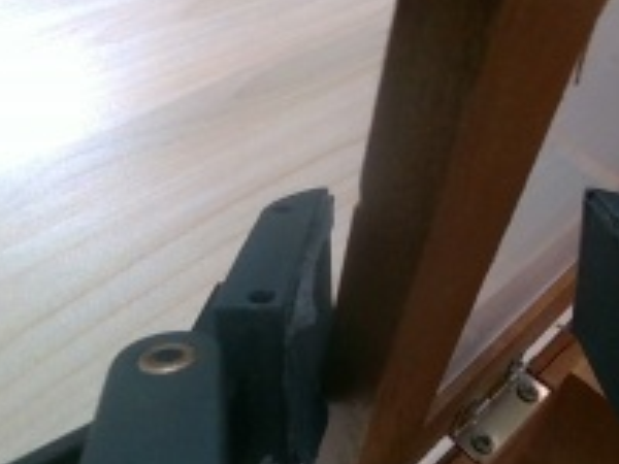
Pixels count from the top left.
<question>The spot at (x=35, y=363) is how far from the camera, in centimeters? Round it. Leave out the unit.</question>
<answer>19</answer>
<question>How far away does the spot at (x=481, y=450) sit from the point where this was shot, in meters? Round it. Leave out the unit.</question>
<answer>0.11</answer>
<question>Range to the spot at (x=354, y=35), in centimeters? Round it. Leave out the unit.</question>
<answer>34</answer>
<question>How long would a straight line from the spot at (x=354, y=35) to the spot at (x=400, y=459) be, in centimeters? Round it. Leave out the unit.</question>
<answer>27</answer>
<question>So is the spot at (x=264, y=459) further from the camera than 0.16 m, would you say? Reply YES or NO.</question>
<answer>NO.</answer>
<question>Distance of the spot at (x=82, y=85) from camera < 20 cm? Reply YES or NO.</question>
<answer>NO.</answer>
